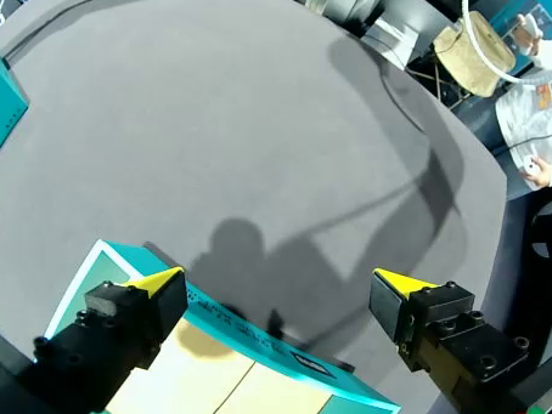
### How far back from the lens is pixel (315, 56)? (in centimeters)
45.0

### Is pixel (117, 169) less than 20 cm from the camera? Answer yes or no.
no

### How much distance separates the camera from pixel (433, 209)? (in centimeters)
43.1

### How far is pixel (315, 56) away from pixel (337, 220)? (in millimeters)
329

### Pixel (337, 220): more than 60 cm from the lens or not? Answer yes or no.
no

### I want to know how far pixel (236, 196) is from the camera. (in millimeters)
368

